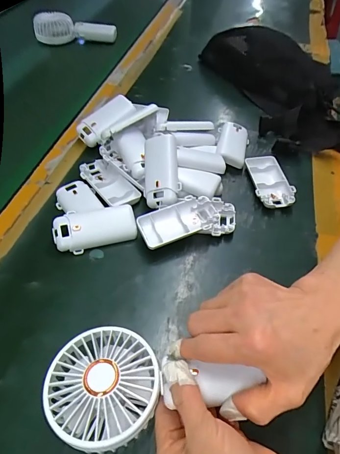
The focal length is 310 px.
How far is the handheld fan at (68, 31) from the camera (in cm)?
72.8
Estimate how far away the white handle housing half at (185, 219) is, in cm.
38.0
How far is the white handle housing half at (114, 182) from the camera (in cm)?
41.3
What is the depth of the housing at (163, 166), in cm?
40.1
